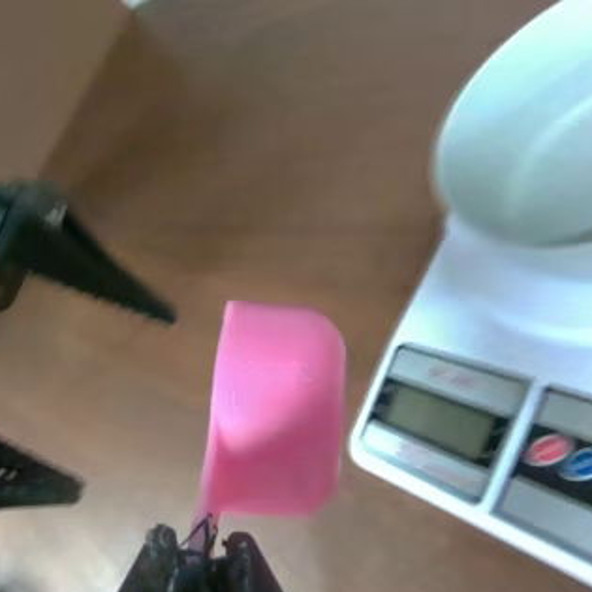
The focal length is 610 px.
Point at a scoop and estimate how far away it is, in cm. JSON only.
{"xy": [269, 470], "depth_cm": 10.6}
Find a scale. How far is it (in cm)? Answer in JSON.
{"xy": [587, 412], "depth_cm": 22.9}
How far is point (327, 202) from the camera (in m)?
0.42
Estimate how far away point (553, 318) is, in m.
0.24
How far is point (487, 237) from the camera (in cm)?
21.5
